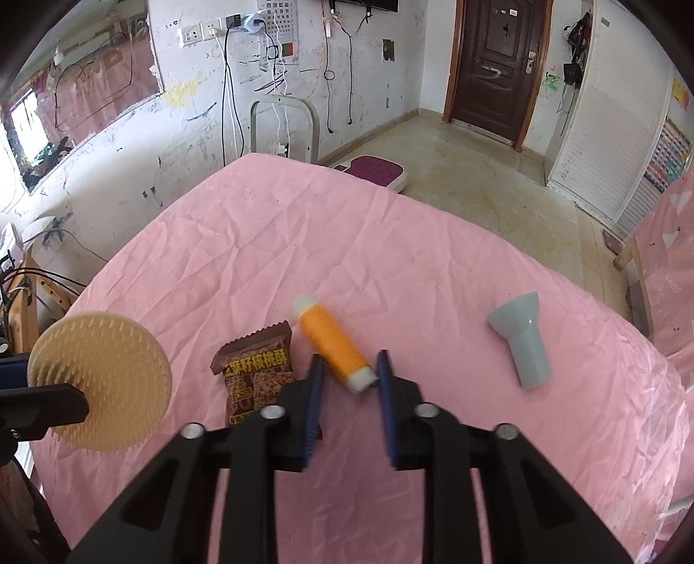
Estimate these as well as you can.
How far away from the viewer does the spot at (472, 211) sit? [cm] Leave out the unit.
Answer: 138.6
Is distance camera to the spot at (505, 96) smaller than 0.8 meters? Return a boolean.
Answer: false
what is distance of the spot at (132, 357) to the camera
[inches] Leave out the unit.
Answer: 2.6
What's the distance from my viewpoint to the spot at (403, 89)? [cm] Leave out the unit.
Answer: 185.2
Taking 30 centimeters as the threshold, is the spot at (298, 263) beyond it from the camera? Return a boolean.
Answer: false
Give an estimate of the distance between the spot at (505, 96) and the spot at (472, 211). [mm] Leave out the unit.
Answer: 1663
